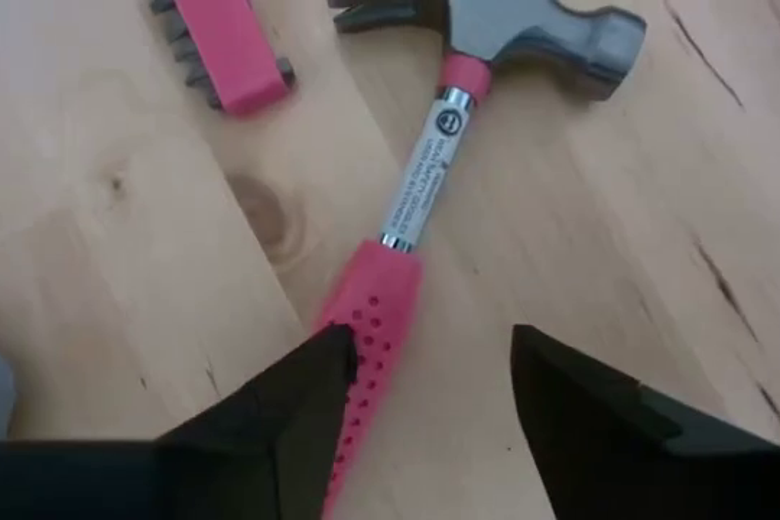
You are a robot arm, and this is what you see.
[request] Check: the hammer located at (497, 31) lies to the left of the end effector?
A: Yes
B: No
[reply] B: No
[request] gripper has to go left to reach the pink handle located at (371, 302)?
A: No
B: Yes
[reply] B: Yes
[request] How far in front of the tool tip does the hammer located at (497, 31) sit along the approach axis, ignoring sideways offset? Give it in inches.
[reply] 0.5 inches.
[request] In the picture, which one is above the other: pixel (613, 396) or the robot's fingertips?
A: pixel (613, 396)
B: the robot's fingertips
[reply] B: the robot's fingertips
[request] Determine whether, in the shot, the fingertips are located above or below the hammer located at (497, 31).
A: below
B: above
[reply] A: below
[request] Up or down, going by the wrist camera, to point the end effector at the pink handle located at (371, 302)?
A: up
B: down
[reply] A: up
